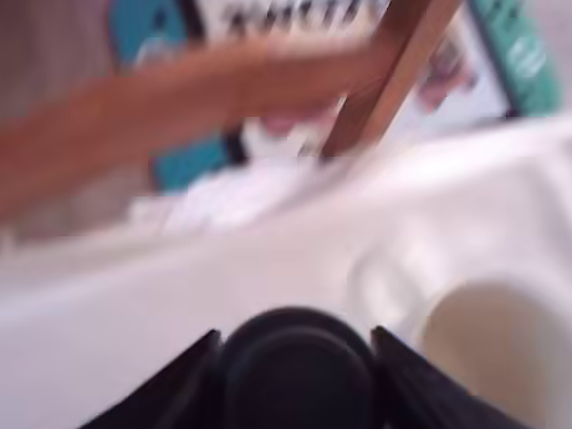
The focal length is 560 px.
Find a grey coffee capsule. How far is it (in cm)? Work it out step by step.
Location: (297, 402)
Opposite edges: (208, 418), (376, 390)
Size in pixels = √((376 - 208)² + (418 - 390)²) = 170 px
True size ≈ 3.3 cm
Depth = focal length × true size / size in pixels = 560 × 3.3 / 170 = 10.9 cm
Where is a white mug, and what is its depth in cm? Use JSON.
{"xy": [502, 355], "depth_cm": 26.4}
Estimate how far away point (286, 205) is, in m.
0.259
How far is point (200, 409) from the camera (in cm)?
10.9
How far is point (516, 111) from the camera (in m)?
0.311
